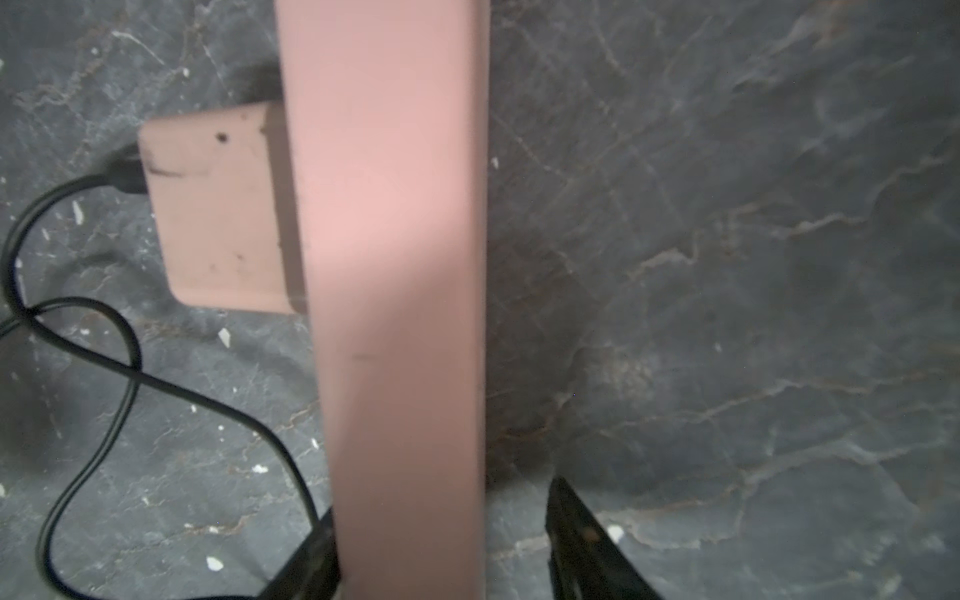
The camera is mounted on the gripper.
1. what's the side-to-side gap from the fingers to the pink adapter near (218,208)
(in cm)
5.5 cm left
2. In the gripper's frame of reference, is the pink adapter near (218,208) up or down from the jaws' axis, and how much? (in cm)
7.2 cm up
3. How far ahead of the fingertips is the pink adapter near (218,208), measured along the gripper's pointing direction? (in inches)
0.5 in
